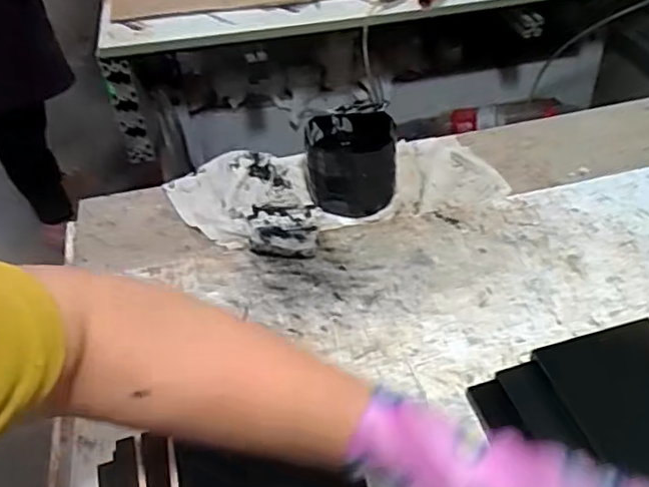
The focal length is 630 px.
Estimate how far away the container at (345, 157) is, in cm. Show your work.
Edges: (351, 111), (351, 218)
Actual size ≈ 12.4 cm
Size in the image = 218 − 111 = 107 px
Distance from the camera = focal length × actual size ÷ size in the image = 630 × 12.4 ÷ 107 = 73.0 cm
